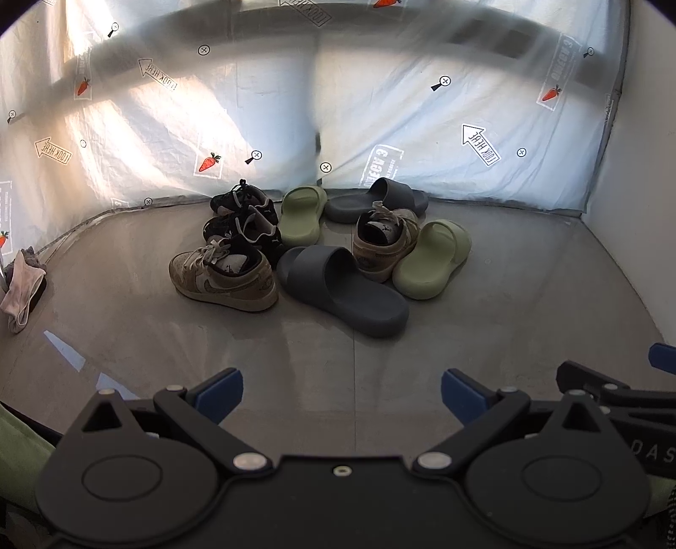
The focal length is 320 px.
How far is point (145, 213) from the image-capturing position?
2.654ft

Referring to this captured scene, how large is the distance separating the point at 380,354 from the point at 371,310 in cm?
7.4

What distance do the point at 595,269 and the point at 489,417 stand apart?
0.87 m

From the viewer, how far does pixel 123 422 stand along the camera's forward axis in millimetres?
65

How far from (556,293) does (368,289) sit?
17.07 inches

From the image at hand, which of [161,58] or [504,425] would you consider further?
[161,58]

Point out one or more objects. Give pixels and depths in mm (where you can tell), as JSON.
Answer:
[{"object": "smooth grey floor", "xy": [507, 316], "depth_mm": 542}, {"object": "printed plastic sheet", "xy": [422, 139], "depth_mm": 703}, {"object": "crumpled cloth", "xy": [21, 287]}]

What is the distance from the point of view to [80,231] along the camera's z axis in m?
0.77

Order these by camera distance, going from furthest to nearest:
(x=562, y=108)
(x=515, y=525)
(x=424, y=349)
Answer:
1. (x=562, y=108)
2. (x=424, y=349)
3. (x=515, y=525)

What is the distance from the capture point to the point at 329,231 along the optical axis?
720 mm

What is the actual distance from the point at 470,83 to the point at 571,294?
0.55 m

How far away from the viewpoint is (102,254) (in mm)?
676

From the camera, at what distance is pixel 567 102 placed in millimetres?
560

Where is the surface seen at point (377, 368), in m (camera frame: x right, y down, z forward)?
(0.051, 0.113, 0.469)

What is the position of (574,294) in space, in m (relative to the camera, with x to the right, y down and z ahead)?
(0.531, 0.003, 0.586)

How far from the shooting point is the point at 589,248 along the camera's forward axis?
2.379 ft

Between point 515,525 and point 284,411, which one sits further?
point 284,411

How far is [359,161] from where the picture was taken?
76.1cm
